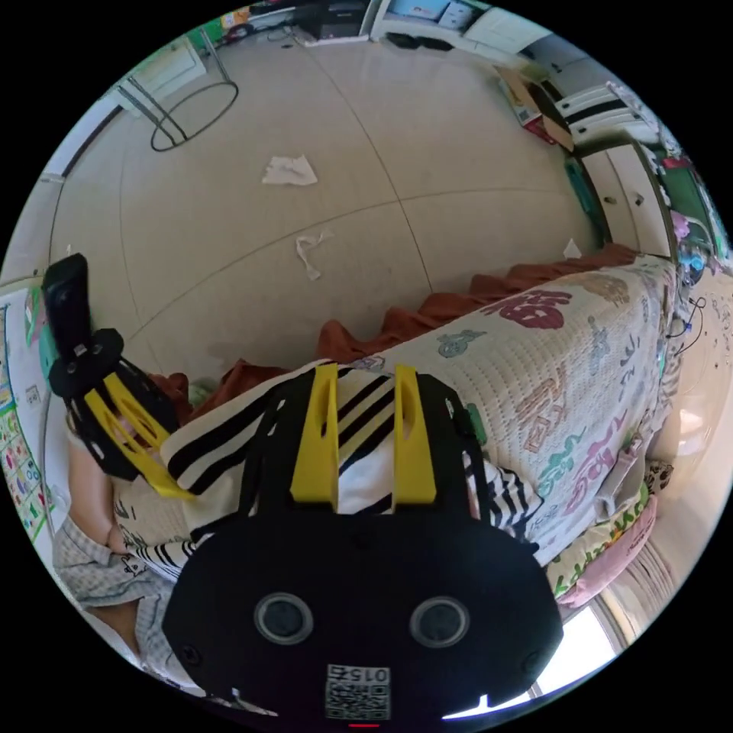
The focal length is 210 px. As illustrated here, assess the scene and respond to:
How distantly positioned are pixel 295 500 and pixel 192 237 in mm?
722

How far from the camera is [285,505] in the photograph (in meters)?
0.055

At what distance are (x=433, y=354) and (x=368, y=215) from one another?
47.9cm

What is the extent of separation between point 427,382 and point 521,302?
27.8 centimetres

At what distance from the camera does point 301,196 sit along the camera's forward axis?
0.445m

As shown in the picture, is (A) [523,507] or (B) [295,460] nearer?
(B) [295,460]

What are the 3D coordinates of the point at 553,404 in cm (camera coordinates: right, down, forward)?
(19.3, 3.4, 16.6)

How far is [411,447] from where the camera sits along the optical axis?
0.072m

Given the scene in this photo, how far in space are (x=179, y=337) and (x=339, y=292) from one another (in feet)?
1.706

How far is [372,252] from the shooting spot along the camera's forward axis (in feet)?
1.747

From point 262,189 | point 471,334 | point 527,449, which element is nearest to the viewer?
point 527,449

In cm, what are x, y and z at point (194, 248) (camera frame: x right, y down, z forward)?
(-47.8, -34.4, 43.3)

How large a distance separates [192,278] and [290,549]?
703 mm

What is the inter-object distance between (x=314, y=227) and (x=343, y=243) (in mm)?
89

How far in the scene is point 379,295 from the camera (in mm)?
582

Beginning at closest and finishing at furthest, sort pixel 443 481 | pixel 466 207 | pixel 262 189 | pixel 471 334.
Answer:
pixel 443 481 < pixel 471 334 < pixel 262 189 < pixel 466 207

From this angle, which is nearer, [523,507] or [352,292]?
[523,507]

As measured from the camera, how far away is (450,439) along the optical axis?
75 millimetres

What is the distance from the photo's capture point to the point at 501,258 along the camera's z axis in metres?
0.584

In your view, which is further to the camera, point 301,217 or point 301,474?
point 301,217

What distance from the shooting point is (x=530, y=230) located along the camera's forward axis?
1.816 feet

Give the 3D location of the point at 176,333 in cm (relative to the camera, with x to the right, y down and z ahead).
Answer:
(-58.4, -11.7, 51.3)

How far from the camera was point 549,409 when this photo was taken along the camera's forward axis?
0.167 m
